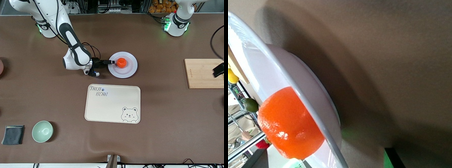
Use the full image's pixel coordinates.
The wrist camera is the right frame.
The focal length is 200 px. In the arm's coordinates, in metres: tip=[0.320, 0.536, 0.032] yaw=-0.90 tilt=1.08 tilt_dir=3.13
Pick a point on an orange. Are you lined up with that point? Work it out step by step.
Orange: at (289, 122)
Spot straight below the gripper: (354, 127)
Gap right in the picture ≈ -0.040 m
Gap up in the picture ≈ 0.003 m
Picture right, in the arm's axes = (cos(yaw), sin(yaw)) = (cos(-0.90), sin(-0.90)) = (0.622, -0.783)
Picture up, in the arm's axes = (-sin(yaw), cos(yaw)) = (0.783, 0.622)
Move = gap right × picture right + gap up × picture up = -0.040 × (0.622, -0.783) + 0.003 × (0.783, 0.622) = (-0.023, 0.033) m
Goal = tip + move = (0.320, 0.536) + (-0.023, 0.033) = (0.297, 0.569) m
Distance to move = √((-0.023)² + 0.033²) = 0.040 m
Lined up (within 0.02 m)? 0.040 ≥ 0.02, so no
